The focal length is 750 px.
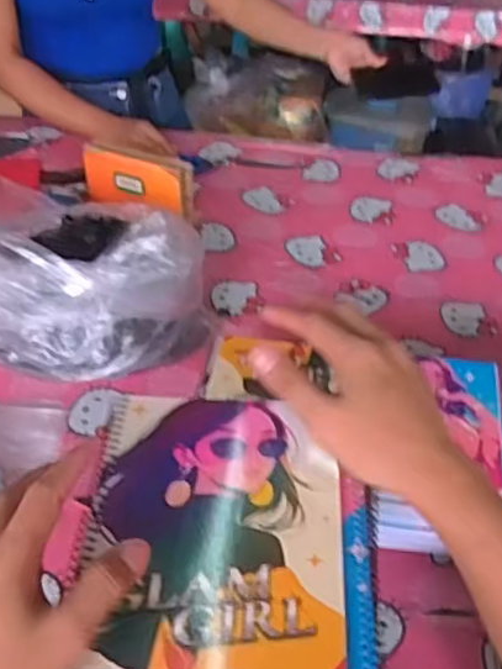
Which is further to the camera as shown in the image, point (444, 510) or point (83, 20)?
point (83, 20)

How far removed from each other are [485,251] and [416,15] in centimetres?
132.1

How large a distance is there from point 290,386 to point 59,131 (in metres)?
1.169

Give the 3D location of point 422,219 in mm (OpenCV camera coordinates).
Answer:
(288, -192, 1265)

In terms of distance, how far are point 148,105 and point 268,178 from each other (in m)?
0.360

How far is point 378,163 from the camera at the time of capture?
4.578ft

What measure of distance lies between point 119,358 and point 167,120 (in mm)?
862

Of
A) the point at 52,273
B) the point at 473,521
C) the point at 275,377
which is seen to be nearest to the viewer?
the point at 473,521

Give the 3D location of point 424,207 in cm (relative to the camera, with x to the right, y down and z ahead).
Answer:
(30.0, -21.6, 129.8)

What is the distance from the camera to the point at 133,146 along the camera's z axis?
1.373 meters

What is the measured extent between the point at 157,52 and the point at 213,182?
0.416 meters

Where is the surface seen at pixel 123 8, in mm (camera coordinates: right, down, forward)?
(-234, -603, 1471)

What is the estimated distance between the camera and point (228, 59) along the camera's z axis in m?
2.643

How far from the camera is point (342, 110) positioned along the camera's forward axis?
8.419ft

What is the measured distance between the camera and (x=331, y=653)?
1.211ft

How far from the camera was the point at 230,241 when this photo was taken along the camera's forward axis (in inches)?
46.43

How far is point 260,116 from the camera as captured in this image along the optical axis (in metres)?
2.593

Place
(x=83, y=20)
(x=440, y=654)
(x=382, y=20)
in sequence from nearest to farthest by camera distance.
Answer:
(x=440, y=654) < (x=83, y=20) < (x=382, y=20)

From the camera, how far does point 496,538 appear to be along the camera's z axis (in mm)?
372

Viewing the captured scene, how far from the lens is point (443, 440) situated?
1.308 feet

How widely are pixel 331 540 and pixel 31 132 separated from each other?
1.221m

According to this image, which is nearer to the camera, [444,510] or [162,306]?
[444,510]

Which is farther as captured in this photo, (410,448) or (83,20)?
(83,20)
